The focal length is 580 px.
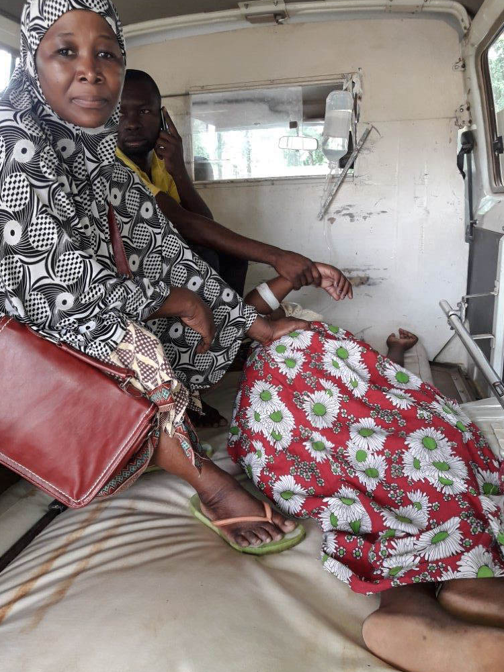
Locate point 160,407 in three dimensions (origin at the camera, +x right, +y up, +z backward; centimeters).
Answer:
(-22, -18, -142)

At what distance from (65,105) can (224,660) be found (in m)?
1.25

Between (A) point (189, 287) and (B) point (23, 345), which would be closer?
(B) point (23, 345)

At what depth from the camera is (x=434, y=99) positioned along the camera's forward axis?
2.89m

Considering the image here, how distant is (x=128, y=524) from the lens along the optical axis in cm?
153

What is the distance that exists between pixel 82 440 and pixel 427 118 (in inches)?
95.2

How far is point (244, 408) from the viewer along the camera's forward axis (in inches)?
67.1

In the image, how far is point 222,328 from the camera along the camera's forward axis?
5.86 feet

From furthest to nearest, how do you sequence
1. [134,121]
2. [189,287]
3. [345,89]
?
[345,89]
[134,121]
[189,287]

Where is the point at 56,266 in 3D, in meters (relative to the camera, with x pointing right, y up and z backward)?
(-0.44, 0.15, -1.30)

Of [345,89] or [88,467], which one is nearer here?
[88,467]

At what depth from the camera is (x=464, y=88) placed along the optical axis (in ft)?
9.30

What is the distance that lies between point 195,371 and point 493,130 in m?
1.66

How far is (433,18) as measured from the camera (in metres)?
2.82

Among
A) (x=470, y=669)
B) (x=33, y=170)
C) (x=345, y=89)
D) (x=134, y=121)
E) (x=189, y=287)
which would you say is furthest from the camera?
(x=345, y=89)

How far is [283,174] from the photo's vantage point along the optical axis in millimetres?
3085

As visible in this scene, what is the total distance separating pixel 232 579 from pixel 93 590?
303mm

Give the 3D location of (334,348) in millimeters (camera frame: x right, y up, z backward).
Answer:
(245, -38, -1711)

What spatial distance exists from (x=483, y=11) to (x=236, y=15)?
1134mm

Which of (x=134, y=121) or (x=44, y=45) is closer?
(x=44, y=45)

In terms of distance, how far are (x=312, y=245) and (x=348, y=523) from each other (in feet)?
6.54

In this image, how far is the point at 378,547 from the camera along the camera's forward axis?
50.1 inches

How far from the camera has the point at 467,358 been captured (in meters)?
2.96
